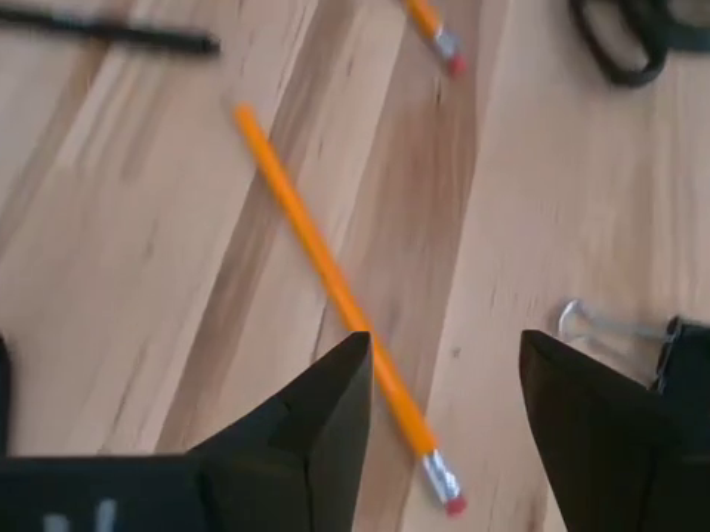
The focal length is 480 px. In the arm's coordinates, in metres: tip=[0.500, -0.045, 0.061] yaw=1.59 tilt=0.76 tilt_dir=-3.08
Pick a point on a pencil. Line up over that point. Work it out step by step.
Pencil: at (406, 413)
Going straight down, the gripper lands at: (443, 389)
Offset right in the image ≈ -0.013 m
Offset up in the image ≈ -0.008 m
Image right, in the arm's axes = (cos(yaw), sin(yaw)) = (cos(1.59), sin(1.59)) = (-0.019, 1.000)
Image up, in the arm's axes = (-sin(yaw), cos(yaw)) = (-1.000, -0.019)
Move = offset right × image right + offset up × image up = -0.013 × (-0.019, 1.000) + (-0.008) × (-1.000, -0.019) = (0.008, -0.013) m
New position = tip + move = (0.500, -0.045) + (0.008, -0.013) = (0.508, -0.058) m
Length of the move = √(0.008² + (-0.013)²) = 0.015 m
Lined up already (within 0.02 m)? 0.015 < 0.02, so yes
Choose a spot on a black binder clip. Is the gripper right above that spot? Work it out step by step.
Black binder clip: at (698, 345)
Going straight down, the gripper lands at: (443, 389)
Offset right in the image ≈ 0.084 m
Offset up in the image ≈ 0.012 m
Image right, in the arm's axes = (cos(yaw), sin(yaw)) = (cos(1.59), sin(1.59)) = (-0.019, 1.000)
Image up, in the arm's axes = (-sin(yaw), cos(yaw)) = (-1.000, -0.019)
Move = offset right × image right + offset up × image up = 0.084 × (-0.019, 1.000) + 0.012 × (-1.000, -0.019) = (-0.014, 0.084) m
New position = tip + move = (0.500, -0.045) + (-0.014, 0.084) = (0.486, 0.039) m
Length of the move = √((-0.014)² + 0.084²) = 0.085 m
Lined up (within 0.02 m)? 0.085 ≥ 0.02, so no
